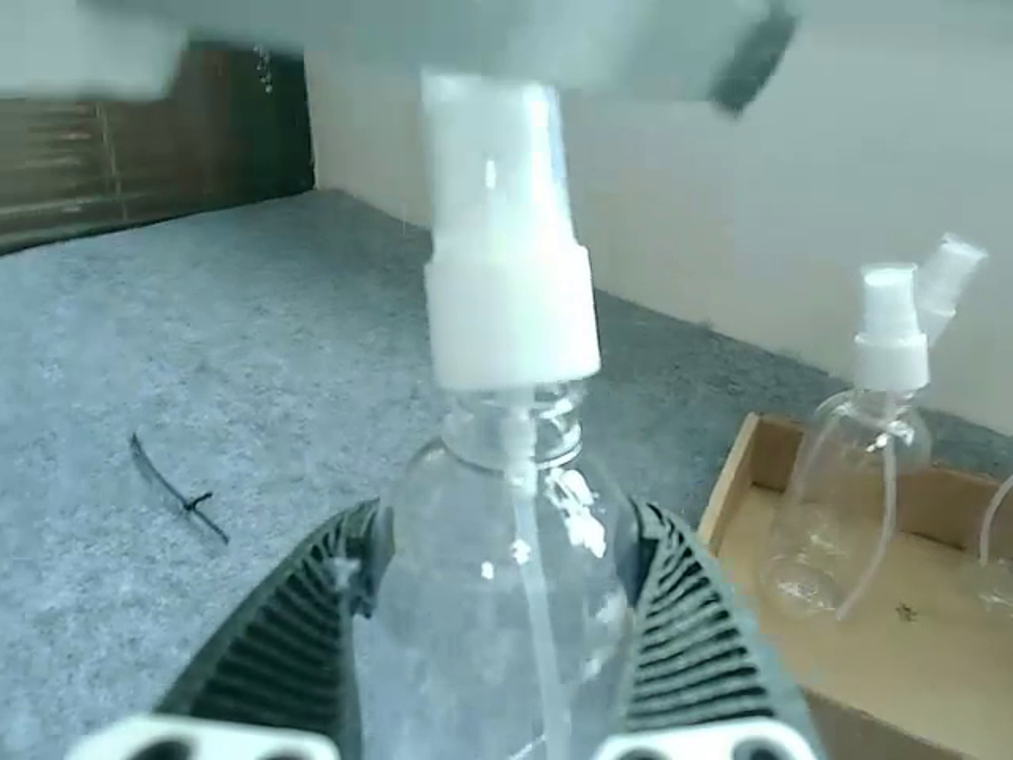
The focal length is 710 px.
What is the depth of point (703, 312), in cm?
51.9
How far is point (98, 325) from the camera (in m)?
0.471
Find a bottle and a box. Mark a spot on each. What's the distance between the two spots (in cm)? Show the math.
Bottle: at (866, 434), depth ≈ 25.3 cm
Box: at (909, 680), depth ≈ 26.5 cm
Difference in the image plane ≈ 9.4 cm
Depth difference = 26.5 - 25.3 = 1.2 cm
Straight-line distance = √(difference in the image plane² + depth difference²) = √(9.4² + 1.2²) = 9.5 cm
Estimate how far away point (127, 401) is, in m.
0.397
